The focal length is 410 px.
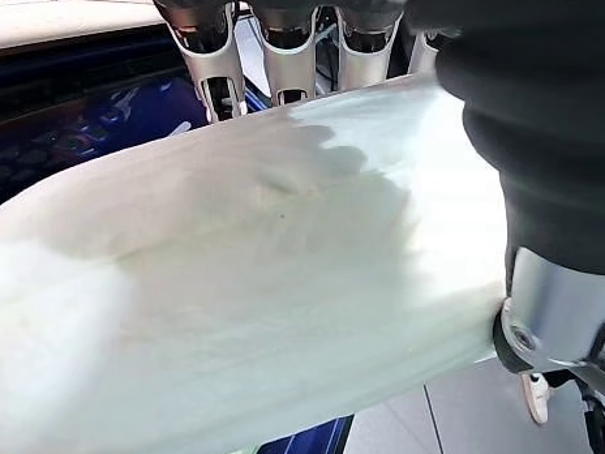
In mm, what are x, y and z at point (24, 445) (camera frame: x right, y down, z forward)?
(-59, 46, 90)

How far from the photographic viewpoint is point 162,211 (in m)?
0.100

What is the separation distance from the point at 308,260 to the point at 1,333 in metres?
0.066

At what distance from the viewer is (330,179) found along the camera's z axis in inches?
3.89

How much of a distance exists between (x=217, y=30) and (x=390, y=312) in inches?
3.43

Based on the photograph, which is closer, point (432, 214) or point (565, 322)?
point (565, 322)

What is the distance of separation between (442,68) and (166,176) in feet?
0.234

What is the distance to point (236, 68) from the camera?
135 millimetres

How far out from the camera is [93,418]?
0.092 m

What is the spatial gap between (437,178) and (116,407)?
92 millimetres

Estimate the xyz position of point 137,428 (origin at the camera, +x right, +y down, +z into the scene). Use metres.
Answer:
(-0.036, 0.045, 0.093)

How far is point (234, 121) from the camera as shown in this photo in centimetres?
11.9

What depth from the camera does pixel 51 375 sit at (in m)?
0.090

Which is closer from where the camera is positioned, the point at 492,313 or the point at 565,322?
the point at 565,322

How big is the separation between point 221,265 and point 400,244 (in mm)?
43

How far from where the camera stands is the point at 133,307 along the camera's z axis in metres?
0.094

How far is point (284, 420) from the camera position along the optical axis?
0.102 m

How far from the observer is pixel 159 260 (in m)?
0.096

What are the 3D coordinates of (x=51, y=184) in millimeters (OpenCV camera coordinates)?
(-64, -11, 109)
